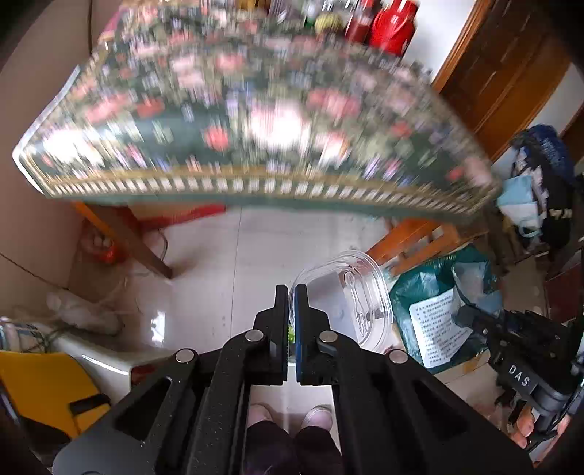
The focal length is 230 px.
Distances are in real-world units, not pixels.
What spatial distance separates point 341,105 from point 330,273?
17.2 centimetres

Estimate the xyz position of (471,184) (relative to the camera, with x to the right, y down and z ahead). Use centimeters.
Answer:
(23.1, -6.6, 21.5)

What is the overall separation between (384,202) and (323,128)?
13.2 centimetres

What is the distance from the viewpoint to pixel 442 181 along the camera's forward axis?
0.216 m

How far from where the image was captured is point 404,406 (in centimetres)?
4.3

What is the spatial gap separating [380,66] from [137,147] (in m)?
0.435

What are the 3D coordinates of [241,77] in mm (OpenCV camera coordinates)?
(-57, -179, 203)

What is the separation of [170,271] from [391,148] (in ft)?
2.734

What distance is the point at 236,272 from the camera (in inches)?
32.79

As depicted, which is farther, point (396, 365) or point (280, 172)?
point (280, 172)

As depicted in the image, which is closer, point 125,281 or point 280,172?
point 280,172

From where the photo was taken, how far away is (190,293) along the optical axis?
30.02 inches

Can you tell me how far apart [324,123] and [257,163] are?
2.84 inches

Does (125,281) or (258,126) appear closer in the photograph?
(258,126)

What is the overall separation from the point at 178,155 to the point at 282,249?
739mm

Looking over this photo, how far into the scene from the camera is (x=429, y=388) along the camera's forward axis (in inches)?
1.88

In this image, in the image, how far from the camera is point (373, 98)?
0.229m

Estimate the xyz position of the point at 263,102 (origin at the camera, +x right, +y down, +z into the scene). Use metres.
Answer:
(-0.026, -0.123, 0.181)

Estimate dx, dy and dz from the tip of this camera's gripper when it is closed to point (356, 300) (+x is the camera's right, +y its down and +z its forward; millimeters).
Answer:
(45, 10, 15)

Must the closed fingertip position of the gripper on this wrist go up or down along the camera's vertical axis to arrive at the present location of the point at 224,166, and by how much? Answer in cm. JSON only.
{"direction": "up", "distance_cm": 10.2}

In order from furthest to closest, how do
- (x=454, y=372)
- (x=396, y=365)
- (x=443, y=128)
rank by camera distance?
(x=454, y=372), (x=443, y=128), (x=396, y=365)

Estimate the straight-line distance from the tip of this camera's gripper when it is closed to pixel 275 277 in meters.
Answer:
0.736

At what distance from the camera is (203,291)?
777 millimetres

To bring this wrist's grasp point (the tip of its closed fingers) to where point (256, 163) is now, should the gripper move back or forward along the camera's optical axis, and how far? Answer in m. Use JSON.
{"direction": "forward", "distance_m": 0.072}

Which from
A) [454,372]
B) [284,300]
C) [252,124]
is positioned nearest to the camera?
[284,300]

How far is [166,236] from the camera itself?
0.838 m

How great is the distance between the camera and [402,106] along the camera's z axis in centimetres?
23.8
